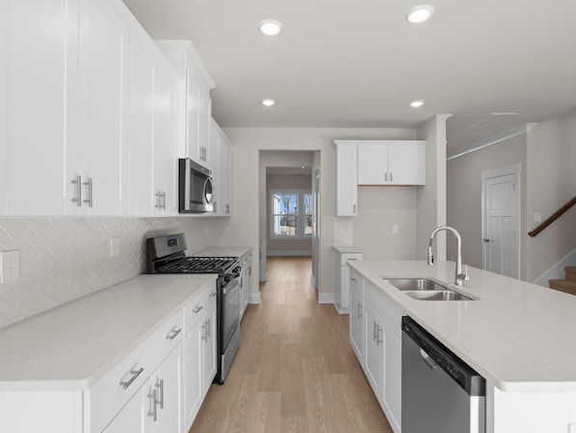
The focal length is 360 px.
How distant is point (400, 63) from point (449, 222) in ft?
19.5

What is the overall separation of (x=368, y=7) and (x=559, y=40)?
5.30 ft

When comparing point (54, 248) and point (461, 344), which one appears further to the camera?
point (54, 248)

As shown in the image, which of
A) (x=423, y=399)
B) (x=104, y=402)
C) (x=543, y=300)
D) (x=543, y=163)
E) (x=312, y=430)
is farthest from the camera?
(x=543, y=163)

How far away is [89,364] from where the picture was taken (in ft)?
3.55

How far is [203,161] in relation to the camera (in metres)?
3.18

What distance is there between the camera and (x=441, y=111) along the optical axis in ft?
14.6

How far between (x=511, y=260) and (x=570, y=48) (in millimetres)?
3775

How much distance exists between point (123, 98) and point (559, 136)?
5900mm

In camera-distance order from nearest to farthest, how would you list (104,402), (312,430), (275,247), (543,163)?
(104,402), (312,430), (543,163), (275,247)

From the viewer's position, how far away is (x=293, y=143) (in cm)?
530

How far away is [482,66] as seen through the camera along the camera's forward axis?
3093 mm

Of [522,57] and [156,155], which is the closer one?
[156,155]

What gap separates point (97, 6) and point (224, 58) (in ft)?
5.18

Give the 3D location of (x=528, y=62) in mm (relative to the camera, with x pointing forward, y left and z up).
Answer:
(3033, -2083, 1327)

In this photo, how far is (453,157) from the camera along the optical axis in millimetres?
7671

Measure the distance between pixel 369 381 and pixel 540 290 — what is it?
4.12 ft

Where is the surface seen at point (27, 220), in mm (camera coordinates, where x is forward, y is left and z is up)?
(1540, 1115, -16)

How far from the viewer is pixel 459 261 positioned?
7.36ft

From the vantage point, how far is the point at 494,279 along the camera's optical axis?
243 centimetres

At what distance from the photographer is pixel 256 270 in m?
5.39

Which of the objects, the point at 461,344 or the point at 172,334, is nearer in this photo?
the point at 461,344

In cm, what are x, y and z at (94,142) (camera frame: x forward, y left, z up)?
(144, 78, 30)
